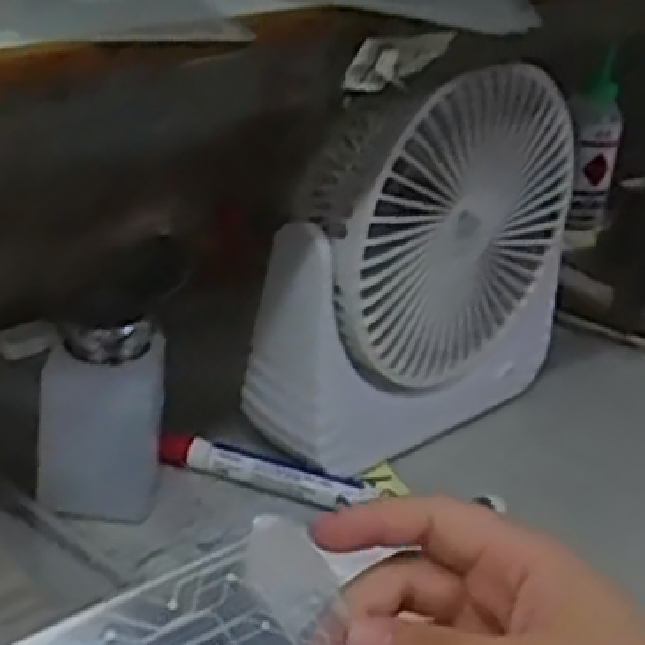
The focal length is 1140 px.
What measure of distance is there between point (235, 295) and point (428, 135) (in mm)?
221

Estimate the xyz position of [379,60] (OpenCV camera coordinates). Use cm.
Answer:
(2.1, -9.9, 43.8)

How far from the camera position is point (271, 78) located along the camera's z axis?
0.39 meters

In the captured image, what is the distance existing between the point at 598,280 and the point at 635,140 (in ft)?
0.45

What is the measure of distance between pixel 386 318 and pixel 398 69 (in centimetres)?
14.7

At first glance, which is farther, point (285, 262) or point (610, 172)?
point (610, 172)

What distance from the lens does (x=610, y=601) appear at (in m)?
0.36

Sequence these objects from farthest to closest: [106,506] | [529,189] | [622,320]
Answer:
[622,320] > [529,189] > [106,506]

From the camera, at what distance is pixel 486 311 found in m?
0.63

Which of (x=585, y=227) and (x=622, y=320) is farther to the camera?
(x=585, y=227)

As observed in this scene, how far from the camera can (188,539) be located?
53.6 centimetres

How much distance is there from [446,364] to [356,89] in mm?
209

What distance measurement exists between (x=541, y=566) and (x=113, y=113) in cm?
20.0

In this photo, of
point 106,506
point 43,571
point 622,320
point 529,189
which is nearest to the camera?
point 43,571

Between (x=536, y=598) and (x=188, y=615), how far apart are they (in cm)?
11.1

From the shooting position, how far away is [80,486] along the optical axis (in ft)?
1.72

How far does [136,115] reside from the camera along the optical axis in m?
0.36

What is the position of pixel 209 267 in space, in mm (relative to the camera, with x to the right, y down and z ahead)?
(-69, -33, 690)

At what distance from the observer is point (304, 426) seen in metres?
0.57

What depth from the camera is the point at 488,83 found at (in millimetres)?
544

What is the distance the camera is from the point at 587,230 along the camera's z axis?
1.00m

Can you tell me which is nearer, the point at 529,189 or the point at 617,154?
the point at 529,189

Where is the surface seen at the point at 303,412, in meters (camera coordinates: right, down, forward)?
(-0.010, 0.045, 0.566)
